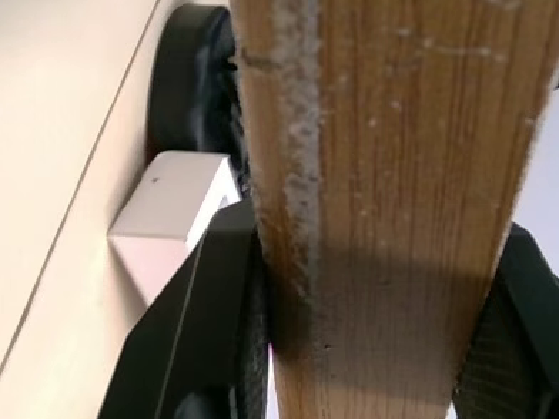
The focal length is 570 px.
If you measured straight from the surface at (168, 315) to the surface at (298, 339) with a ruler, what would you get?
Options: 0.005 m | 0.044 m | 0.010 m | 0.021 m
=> 0.021 m
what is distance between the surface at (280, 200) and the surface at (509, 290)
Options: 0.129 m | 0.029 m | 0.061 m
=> 0.029 m
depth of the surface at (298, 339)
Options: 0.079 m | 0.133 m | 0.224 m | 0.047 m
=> 0.079 m
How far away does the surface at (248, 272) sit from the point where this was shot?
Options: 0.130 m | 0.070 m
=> 0.070 m
